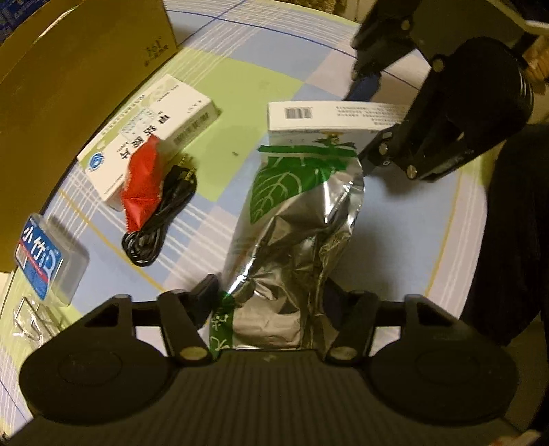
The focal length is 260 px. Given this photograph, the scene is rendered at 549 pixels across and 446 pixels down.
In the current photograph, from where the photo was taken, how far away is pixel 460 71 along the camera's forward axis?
66 mm

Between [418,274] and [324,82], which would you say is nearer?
[418,274]

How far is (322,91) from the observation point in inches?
8.29

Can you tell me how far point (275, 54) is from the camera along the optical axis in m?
0.230

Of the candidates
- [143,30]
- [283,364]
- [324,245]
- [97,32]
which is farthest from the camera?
[143,30]

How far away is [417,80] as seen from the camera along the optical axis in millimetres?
218

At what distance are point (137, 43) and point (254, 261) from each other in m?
0.259

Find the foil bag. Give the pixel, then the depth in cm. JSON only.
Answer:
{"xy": [295, 240], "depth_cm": 11.9}

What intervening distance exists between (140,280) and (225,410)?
0.151 metres

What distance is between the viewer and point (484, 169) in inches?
7.19

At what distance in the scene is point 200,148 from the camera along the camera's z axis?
0.197m

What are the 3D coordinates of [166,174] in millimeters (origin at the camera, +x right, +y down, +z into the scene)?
(-83, -35, 190)

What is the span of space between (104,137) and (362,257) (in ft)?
0.748

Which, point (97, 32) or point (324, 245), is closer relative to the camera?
point (324, 245)

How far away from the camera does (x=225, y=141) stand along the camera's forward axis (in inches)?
7.76

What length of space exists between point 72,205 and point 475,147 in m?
0.292

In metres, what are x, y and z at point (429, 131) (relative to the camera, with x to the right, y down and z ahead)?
(0.073, -0.040, 0.097)

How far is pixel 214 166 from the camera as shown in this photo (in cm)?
19.0
